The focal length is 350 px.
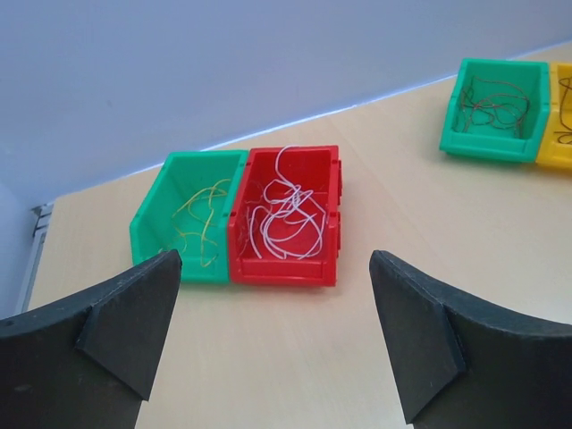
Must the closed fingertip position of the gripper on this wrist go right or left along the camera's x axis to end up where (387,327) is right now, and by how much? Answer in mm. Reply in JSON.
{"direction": "right", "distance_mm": 43}

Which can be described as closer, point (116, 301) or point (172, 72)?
point (116, 301)

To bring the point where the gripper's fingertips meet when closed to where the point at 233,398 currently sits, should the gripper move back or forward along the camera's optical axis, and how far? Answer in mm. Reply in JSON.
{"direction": "forward", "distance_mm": 186}

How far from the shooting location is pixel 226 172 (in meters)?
0.49

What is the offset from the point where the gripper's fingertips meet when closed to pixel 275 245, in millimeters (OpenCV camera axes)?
(-11, 17, 300)

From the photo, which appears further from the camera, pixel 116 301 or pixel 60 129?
pixel 60 129

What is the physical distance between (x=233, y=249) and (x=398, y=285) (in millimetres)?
288

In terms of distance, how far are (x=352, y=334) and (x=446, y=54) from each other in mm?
590

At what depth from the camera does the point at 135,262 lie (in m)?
0.41

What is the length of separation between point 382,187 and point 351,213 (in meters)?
0.07

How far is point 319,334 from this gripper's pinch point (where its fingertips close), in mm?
245

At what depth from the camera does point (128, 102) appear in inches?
21.76

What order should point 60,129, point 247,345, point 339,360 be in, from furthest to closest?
1. point 60,129
2. point 247,345
3. point 339,360

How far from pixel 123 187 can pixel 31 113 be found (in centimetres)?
16.5

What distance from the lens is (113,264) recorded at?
1.565 feet

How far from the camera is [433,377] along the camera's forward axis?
3.50 inches

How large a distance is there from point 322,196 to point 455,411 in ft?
1.39

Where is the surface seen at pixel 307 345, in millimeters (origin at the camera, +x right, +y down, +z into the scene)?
(20, 130, 360)

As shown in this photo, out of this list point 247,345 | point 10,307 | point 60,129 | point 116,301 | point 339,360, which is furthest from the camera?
point 60,129

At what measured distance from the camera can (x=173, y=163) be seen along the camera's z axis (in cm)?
48.9

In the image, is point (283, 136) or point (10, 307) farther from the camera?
point (283, 136)

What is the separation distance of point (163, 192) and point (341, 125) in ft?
1.11

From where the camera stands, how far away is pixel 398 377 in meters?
0.12

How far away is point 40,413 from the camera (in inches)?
2.73

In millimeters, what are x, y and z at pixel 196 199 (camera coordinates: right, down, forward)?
(-138, -30, 524)

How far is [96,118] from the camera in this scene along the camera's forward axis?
1.818 ft

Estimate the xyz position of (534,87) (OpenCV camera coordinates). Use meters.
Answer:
(0.370, -0.199, 0.519)
